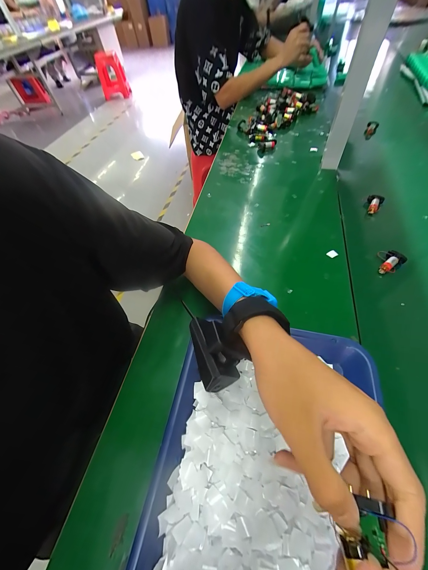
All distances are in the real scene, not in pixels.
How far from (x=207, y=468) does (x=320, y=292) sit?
1.052 ft

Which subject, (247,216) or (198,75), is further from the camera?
(198,75)

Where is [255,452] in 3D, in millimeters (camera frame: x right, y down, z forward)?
(50, 199, 263)

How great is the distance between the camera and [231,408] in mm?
290

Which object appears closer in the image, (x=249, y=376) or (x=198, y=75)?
(x=249, y=376)

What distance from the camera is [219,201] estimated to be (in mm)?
552

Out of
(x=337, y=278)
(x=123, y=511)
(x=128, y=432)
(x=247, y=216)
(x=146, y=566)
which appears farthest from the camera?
(x=247, y=216)

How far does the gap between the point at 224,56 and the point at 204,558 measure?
1.343 m

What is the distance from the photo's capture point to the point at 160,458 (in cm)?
25.2

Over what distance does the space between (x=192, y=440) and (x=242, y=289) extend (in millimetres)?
201

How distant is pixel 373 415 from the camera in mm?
132

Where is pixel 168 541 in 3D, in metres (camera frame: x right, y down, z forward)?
(-0.046, 0.263, 0.227)

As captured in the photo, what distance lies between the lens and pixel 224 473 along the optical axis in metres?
0.253

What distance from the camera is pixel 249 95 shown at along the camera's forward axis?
0.951m

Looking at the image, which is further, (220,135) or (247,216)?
(220,135)

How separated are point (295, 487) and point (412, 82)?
1.547 metres

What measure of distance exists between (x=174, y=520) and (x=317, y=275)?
1.320 ft

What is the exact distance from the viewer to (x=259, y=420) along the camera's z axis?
0.282 m

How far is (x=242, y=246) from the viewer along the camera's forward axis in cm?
46.9

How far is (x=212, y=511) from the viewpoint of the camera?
23.7 centimetres

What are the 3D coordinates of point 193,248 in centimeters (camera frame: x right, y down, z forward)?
(-3.1, -5.5, 34.0)

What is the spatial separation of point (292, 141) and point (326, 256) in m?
0.474

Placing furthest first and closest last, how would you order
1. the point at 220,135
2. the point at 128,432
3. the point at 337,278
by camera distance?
the point at 220,135, the point at 337,278, the point at 128,432
